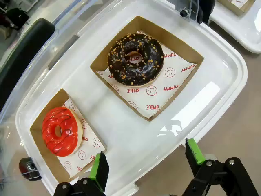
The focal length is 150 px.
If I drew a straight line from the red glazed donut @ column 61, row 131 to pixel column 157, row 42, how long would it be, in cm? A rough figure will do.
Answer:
About 23cm
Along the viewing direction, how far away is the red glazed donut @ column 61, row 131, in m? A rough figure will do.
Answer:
About 0.25m
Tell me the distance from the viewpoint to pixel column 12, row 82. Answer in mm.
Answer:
About 76mm
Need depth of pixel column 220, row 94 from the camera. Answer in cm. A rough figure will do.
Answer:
About 21cm
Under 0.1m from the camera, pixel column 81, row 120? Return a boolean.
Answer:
False
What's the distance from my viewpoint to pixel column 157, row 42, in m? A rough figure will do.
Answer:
About 0.22m
